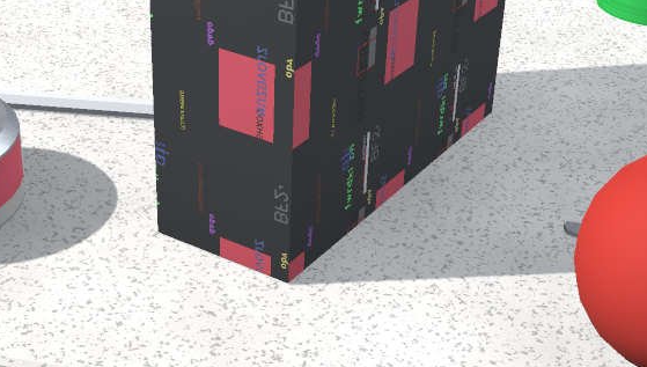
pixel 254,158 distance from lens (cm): 41.3
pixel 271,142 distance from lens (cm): 40.6
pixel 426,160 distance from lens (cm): 50.2
